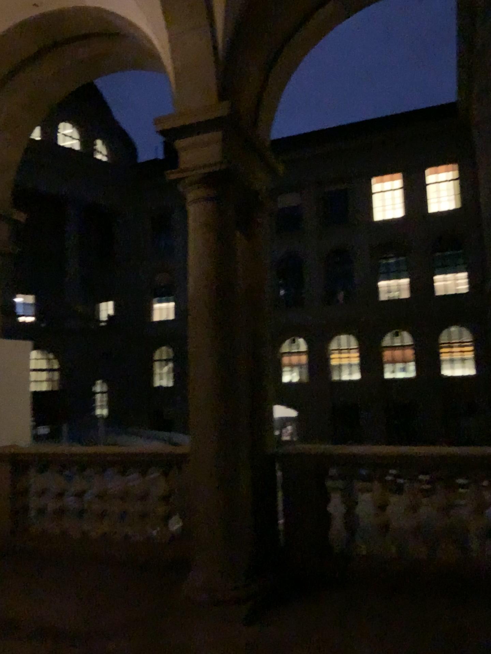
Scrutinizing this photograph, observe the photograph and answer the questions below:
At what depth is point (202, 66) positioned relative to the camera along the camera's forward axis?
13.2 feet

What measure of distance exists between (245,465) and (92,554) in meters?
1.91

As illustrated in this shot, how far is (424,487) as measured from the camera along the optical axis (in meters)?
4.02

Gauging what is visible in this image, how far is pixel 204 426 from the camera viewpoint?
3816 millimetres

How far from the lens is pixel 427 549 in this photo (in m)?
3.96

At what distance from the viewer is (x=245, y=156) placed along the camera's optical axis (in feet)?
14.4

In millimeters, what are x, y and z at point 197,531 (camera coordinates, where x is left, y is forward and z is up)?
(346, 3984, -1541)

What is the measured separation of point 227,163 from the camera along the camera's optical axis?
4090mm

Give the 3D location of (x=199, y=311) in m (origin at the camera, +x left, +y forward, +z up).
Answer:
(0.32, 3.90, 0.06)

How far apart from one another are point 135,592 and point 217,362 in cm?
184

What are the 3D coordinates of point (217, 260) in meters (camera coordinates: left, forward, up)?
(0.20, 3.98, 0.43)

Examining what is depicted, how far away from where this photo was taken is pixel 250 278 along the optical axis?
4.50 meters

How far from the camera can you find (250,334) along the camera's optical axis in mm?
4441

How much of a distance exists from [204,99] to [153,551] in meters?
3.88

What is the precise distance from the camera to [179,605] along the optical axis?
146 inches
